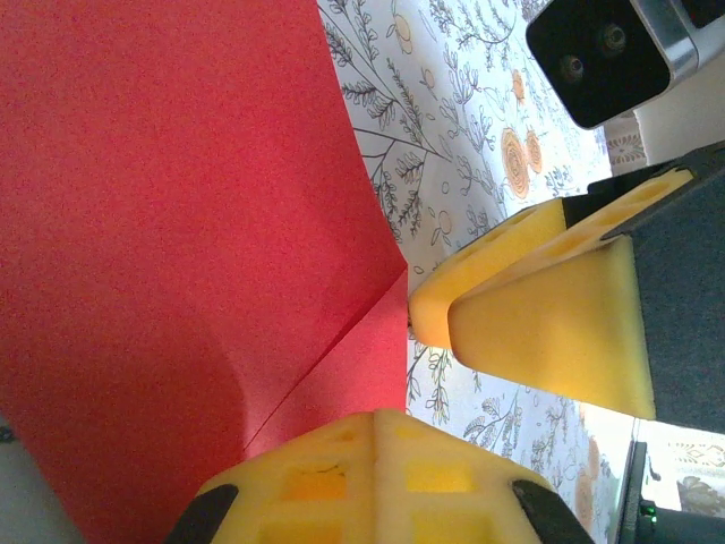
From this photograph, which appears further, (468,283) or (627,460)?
(627,460)

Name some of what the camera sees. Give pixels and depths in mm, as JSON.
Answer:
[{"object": "paper", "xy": [170, 227], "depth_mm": 74}]

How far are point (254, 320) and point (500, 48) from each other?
0.221 m

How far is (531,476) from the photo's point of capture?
65 mm

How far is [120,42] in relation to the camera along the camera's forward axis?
7.1 cm

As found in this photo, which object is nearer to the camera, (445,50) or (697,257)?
(697,257)

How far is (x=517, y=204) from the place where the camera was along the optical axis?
0.228m

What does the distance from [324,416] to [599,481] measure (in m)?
0.280

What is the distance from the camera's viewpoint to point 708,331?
0.265ft

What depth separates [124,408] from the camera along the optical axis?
65 millimetres

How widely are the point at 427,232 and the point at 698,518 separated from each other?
0.350 meters

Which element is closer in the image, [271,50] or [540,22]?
[271,50]

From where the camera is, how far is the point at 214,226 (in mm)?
82

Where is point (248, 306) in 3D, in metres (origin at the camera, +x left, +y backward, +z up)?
(0.023, -0.086, -0.007)

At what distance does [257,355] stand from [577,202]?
112 mm

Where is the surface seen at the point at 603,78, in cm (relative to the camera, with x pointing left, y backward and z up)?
(-7.3, -13.5, 6.0)

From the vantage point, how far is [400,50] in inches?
5.93

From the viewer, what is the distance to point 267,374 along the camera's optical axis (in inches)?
3.46
